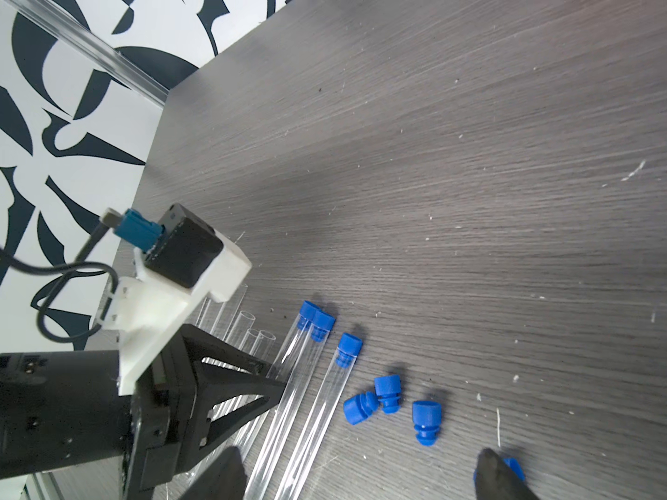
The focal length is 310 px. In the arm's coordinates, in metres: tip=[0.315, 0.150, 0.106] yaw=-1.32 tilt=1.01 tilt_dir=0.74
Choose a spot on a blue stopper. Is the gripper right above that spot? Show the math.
Blue stopper: at (426, 410)
Where the gripper would land: (478, 443)
Gap right in the image ≈ -0.023 m
Gap up in the image ≈ 0.016 m
Image right, in the arm's axes = (cos(yaw), sin(yaw)) = (cos(-1.32), sin(-1.32)) = (0.248, -0.969)
Image up, in the arm's axes = (-sin(yaw), cos(yaw)) = (0.969, 0.248)
Move = gap right × image right + gap up × image up = -0.023 × (0.248, -0.969) + 0.016 × (0.969, 0.248) = (0.010, 0.026) m
Target = tip + move = (0.315, 0.150) + (0.010, 0.026) = (0.325, 0.176) m
Length of the move = √(0.010² + 0.026²) = 0.028 m
Lined up (within 0.02 m)? 0.028 ≥ 0.02, so no
